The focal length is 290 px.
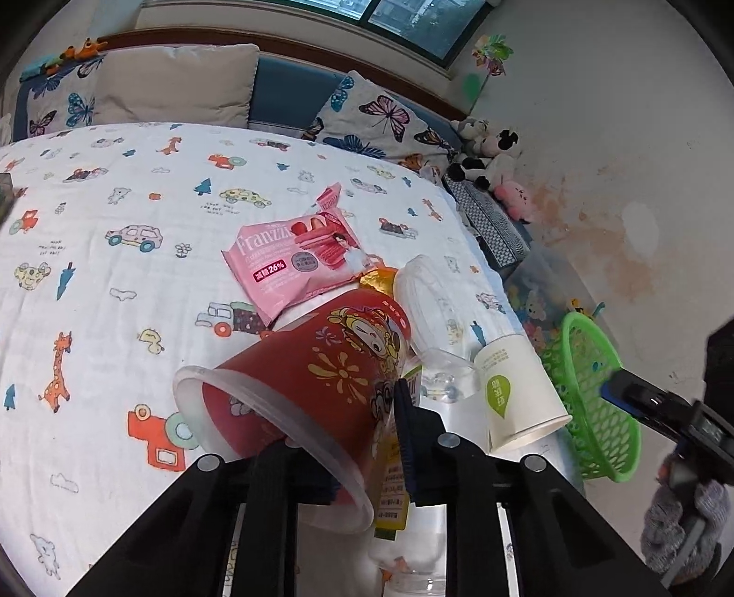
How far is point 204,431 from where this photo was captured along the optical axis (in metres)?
0.109

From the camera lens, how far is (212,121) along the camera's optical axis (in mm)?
696

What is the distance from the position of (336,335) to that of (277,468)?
63 millimetres

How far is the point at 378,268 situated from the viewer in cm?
23.2

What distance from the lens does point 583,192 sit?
0.858 meters

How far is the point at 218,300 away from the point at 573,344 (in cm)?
51.3

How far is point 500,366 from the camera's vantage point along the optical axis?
0.657 feet

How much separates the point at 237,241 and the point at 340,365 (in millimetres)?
123

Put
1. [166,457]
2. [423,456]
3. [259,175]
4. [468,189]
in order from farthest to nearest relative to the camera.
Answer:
[468,189], [259,175], [166,457], [423,456]

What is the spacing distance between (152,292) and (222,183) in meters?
0.148

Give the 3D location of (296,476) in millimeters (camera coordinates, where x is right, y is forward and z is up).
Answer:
(-19, 65, -47)

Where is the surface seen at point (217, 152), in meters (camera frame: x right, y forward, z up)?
(-0.179, 0.281, 0.178)

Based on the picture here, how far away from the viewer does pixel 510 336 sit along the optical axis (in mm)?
214

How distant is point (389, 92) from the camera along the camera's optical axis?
107.7 cm

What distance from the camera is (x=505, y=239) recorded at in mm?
979

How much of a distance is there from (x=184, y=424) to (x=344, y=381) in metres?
0.099

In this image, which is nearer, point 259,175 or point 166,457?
point 166,457

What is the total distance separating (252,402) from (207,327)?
0.365 feet

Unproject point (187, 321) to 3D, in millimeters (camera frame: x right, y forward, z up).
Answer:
(-113, 155, -13)

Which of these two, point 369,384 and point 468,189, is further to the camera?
point 468,189

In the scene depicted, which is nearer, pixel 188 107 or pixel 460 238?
pixel 460 238

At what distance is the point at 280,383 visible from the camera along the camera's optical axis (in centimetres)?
8.4

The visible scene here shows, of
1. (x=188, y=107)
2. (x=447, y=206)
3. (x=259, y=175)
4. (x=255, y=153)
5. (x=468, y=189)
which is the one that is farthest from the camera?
(x=468, y=189)
